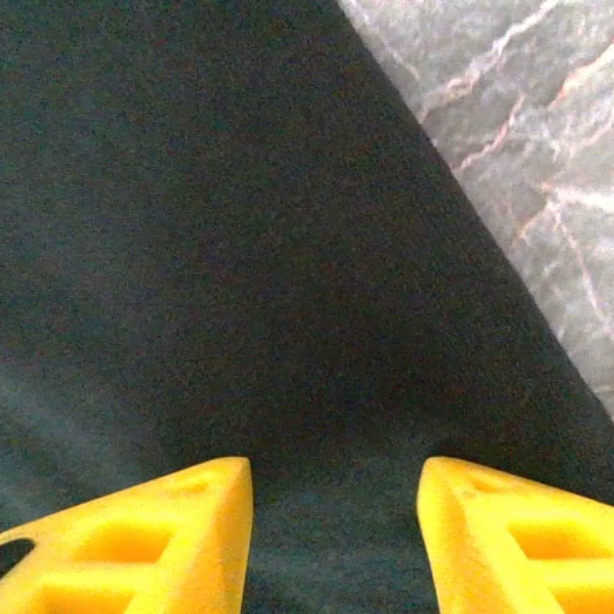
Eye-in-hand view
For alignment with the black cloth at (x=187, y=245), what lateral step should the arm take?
Should be 2.6 centimetres to the left.
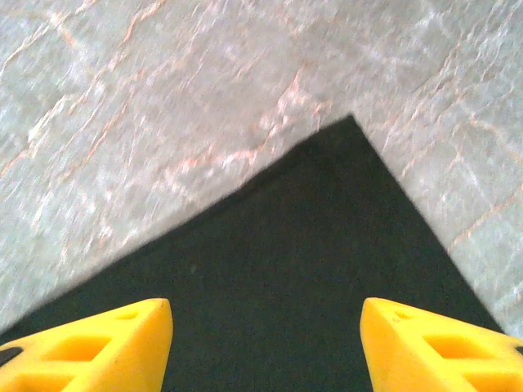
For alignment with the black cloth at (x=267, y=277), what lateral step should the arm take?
Should be 0.1 centimetres to the right.
